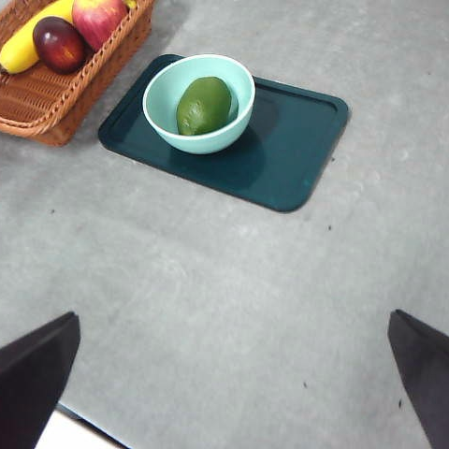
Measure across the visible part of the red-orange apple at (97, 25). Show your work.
True span ≈ 5.6 cm
Edges: (74, 25), (118, 25)
Span in the image = 118 - 74 = 44 px
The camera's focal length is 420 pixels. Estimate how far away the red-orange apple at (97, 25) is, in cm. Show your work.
Depth = focal length · true span / span in the image = 420 · 5.6 / 44 = 53.5 cm
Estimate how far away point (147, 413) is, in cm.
35.1
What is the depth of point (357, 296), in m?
0.378
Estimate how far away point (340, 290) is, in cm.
38.3
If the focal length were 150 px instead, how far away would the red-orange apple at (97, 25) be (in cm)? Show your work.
Depth = focal length · true span / span in the image = 150 · 5.6 / 44 = 19.1 cm
